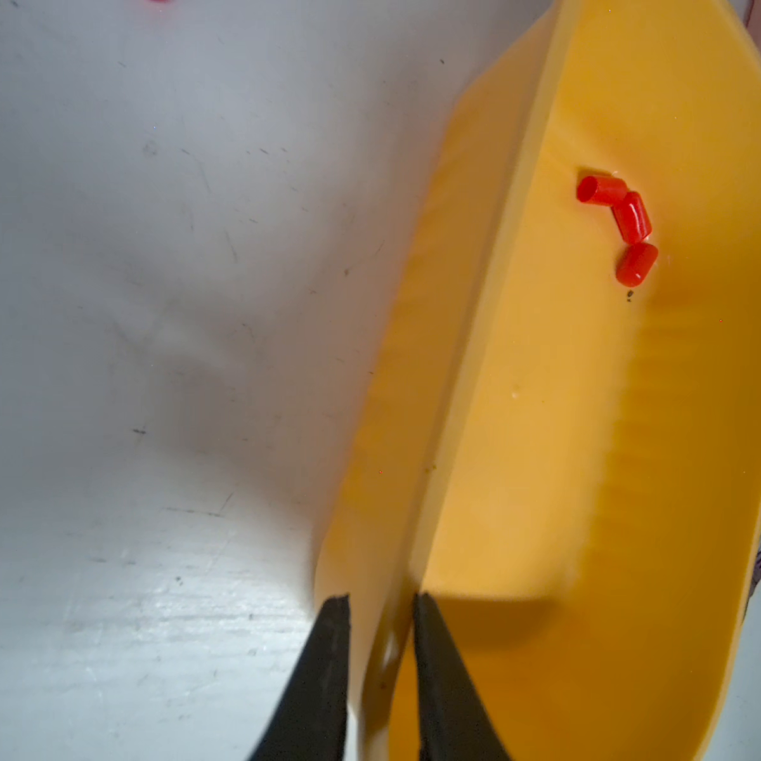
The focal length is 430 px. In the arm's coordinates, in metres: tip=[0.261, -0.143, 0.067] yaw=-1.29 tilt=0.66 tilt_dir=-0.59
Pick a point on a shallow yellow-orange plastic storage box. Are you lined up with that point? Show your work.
Shallow yellow-orange plastic storage box: pixel (699, 462)
Where the gripper would land if lowered straight down: (381, 614)
Gap right in the image ≈ 0.161 m
Gap up in the image ≈ 0.009 m
Image right, in the arm's axes = (cos(yaw), sin(yaw)) = (cos(-1.29), sin(-1.29)) = (0.277, -0.961)
Image up, in the arm's axes = (-sin(yaw), cos(yaw)) = (0.961, 0.277)
Move = gap right × image right + gap up × image up = 0.161 × (0.277, -0.961) + 0.009 × (0.961, 0.277) = (0.053, -0.152) m
Goal = tip + move = (0.261, -0.143) + (0.053, -0.152) = (0.314, -0.295) m
Distance to move = √(0.053² + (-0.152)²) = 0.161 m
Lined up (within 0.02 m)? 0.161 ≥ 0.02, so no
